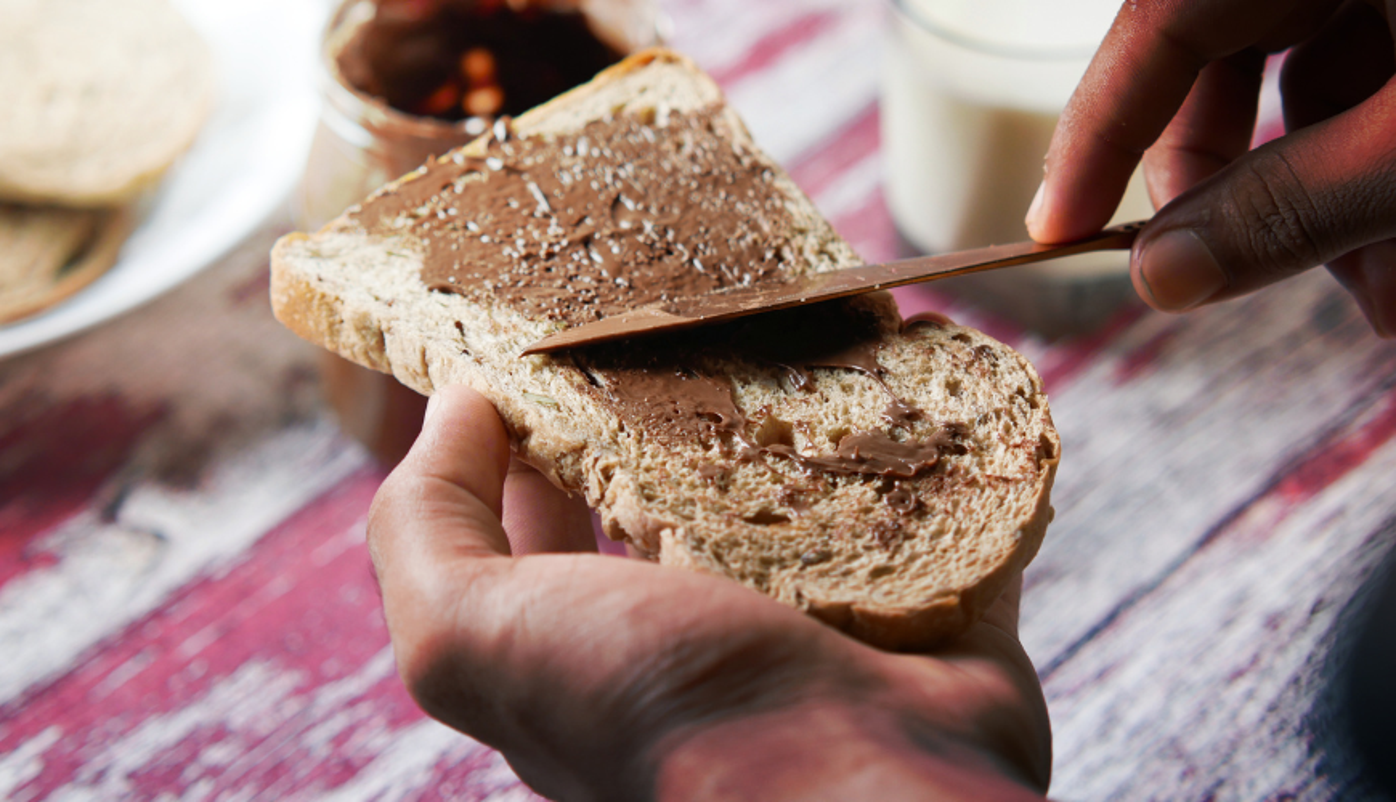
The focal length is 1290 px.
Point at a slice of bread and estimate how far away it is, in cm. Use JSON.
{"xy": [727, 398], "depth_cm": 21.3}
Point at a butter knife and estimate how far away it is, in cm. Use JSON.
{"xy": [825, 289], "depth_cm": 21.2}
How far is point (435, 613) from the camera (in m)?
0.18
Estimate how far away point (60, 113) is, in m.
0.30
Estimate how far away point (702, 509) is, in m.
0.20
